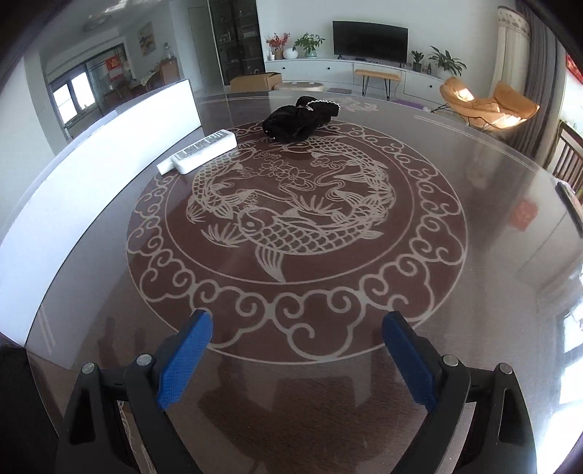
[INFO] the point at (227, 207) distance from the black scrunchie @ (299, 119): 5.9 inches.
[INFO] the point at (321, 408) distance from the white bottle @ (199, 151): 11.1 inches.
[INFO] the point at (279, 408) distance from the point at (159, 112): 15.5 inches.
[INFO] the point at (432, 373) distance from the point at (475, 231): 6.4 inches.
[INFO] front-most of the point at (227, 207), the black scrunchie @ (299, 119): The point at (227, 207).
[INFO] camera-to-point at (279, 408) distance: 3.9 inches.
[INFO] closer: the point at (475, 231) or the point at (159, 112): The point at (475, 231).
